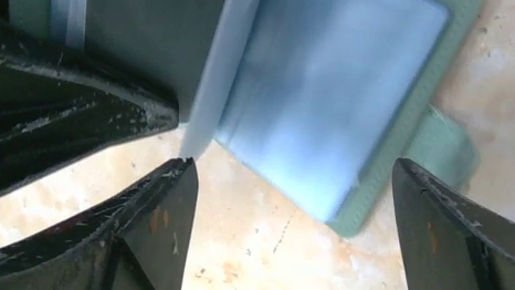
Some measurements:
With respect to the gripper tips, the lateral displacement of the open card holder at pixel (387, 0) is 3 cm to the right.
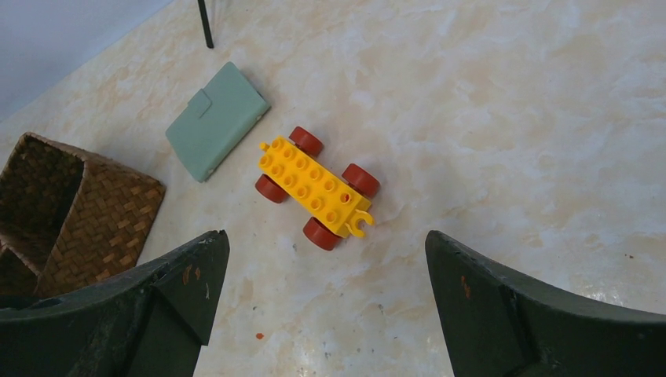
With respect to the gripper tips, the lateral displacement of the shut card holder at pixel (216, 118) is 11 cm to the left.
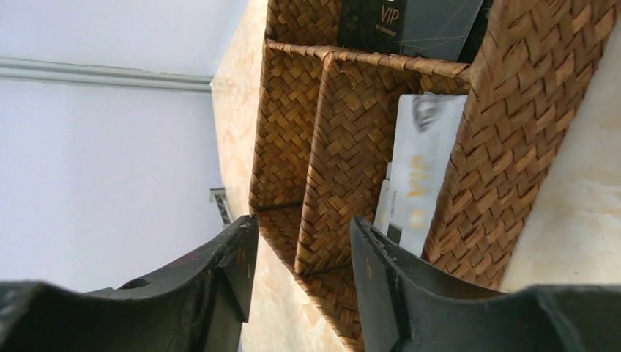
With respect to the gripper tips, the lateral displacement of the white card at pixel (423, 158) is 7 cm to the right.
